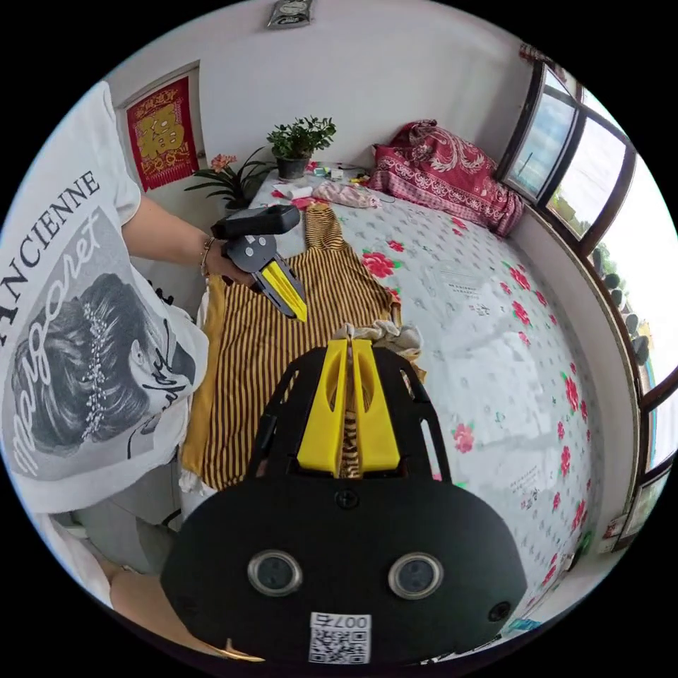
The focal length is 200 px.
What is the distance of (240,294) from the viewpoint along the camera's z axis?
17.59 inches

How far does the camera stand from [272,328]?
1.410 feet

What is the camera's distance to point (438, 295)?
58.3 cm

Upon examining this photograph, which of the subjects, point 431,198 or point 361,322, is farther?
point 431,198

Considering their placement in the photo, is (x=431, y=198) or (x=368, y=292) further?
(x=431, y=198)

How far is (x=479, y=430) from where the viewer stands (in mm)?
396

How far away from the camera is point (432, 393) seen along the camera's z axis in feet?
1.390

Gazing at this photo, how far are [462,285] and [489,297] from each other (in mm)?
146

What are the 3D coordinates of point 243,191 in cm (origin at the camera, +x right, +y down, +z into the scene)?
(-67.9, -108.1, 101.5)

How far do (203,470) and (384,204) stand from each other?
1.219 meters

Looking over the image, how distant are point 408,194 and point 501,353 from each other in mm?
998

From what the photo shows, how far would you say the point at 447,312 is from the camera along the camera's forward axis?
0.555 m

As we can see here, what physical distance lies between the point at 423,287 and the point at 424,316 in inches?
4.79

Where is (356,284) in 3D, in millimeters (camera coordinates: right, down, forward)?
(42, -175, 533)

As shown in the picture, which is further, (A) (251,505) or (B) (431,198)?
(B) (431,198)

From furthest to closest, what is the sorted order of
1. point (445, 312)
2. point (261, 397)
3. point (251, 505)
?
point (445, 312), point (261, 397), point (251, 505)

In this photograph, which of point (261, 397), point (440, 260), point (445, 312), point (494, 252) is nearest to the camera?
point (261, 397)

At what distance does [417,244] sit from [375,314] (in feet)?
1.507

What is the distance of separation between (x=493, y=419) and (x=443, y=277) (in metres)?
0.496

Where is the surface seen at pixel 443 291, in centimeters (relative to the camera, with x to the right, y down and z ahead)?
(34.6, -18.8, 59.8)

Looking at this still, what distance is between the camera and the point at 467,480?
1.107ft

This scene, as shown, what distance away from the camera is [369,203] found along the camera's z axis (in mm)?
757

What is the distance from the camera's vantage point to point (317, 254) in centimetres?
55.6
